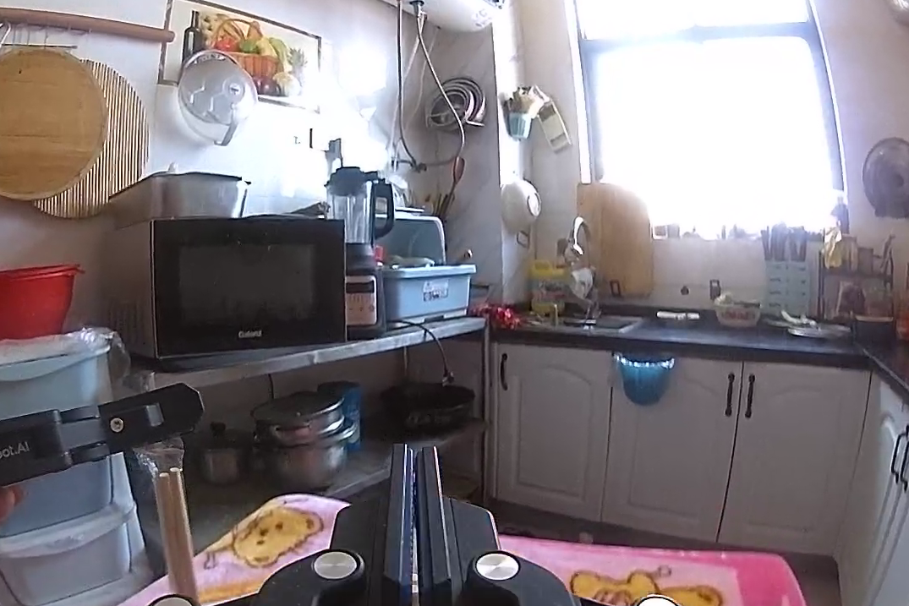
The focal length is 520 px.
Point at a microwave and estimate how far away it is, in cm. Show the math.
Pixel: (194, 287)
Endpoints: (222, 218), (228, 350)
Span in pixels = √((228 − 222)² + (350 − 218)²) = 132 px
True span ≈ 24.9 cm
Distance from the camera = focal length × true span / span in pixels = 520 × 24.9 / 132 = 98.1 cm
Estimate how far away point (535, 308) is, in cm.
205.4
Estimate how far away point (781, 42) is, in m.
1.49
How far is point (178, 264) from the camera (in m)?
0.88
